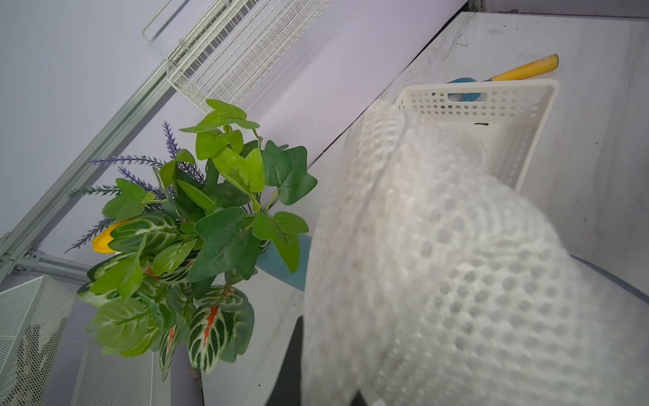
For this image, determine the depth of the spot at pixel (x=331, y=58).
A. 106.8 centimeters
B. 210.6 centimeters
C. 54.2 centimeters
C
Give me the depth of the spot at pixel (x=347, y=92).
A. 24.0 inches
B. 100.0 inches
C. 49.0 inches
A
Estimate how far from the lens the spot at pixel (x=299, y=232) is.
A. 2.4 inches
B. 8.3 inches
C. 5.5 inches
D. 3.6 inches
B
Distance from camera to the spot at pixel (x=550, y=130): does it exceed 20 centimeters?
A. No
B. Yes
B
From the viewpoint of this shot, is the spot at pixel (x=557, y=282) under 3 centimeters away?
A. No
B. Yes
A
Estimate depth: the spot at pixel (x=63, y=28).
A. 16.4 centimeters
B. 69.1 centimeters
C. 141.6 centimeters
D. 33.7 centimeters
D
